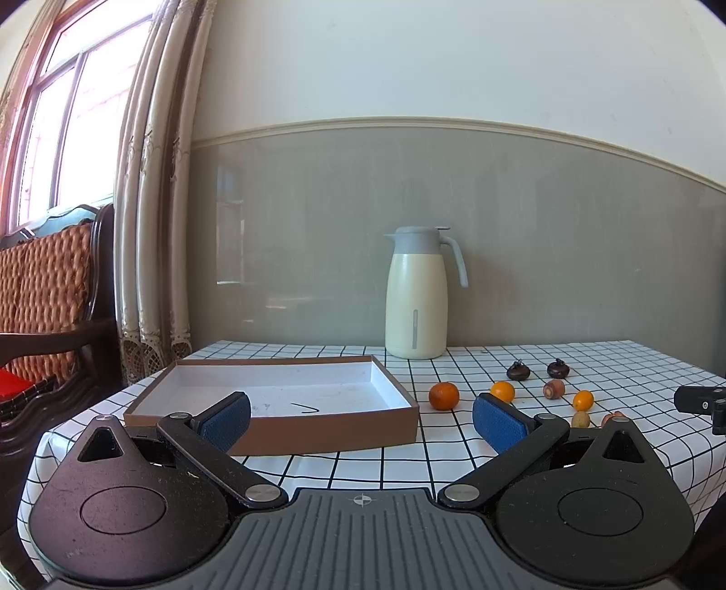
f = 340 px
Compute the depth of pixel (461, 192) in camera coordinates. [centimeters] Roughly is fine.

about 77 cm

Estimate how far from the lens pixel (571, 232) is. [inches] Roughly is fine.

about 30 in

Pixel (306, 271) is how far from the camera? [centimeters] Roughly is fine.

about 82 cm

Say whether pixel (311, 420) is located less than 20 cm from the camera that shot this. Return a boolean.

false

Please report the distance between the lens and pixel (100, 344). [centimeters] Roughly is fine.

about 70 cm

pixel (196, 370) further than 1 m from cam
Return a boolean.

false

